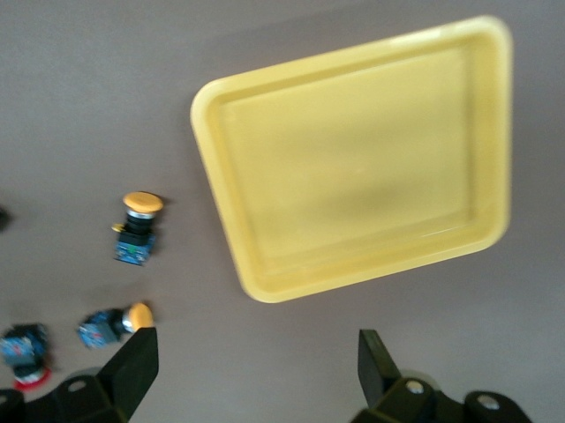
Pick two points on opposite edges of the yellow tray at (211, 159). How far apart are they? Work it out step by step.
True size ≈ 26.6 cm
Edge pixels: (343, 49), (398, 271)
Size in pixels = √((398 - 343)² + (271 - 49)²) = 229 px
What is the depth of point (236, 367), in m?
0.488
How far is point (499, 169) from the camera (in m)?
0.396
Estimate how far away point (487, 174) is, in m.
0.407
